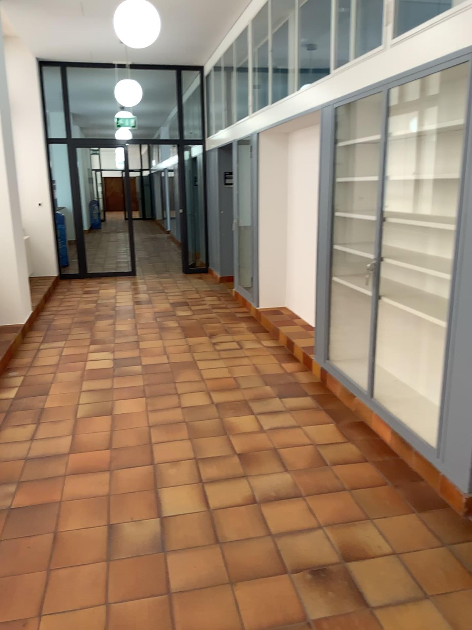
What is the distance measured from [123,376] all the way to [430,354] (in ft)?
8.18

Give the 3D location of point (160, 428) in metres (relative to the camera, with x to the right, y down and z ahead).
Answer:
(-0.50, 0.81, 3.49)

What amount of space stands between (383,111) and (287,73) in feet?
5.54

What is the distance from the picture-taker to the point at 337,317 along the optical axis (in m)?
4.36

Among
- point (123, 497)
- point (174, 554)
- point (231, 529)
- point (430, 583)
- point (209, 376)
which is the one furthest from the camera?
point (209, 376)

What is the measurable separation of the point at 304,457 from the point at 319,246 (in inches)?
66.6

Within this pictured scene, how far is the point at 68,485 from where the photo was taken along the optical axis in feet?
9.34

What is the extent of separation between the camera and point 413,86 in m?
3.37

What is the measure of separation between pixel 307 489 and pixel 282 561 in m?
0.57

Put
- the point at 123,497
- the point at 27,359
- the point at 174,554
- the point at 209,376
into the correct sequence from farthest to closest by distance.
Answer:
the point at 27,359, the point at 209,376, the point at 123,497, the point at 174,554

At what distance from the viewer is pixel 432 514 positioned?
8.44 feet

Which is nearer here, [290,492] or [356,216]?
[290,492]

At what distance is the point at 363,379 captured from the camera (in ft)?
13.4

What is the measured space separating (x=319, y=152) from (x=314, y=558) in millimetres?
2856

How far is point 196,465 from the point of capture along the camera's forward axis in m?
3.05

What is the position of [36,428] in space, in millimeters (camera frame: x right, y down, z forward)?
(-1343, 814, 3531)

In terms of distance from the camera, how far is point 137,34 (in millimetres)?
4199

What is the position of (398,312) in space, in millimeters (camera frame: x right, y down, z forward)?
(1152, 32, 3674)

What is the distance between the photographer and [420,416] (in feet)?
10.6

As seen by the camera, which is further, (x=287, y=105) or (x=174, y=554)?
(x=287, y=105)

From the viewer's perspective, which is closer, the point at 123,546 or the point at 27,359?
the point at 123,546

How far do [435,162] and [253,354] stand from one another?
2.46m

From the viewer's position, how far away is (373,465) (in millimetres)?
3025
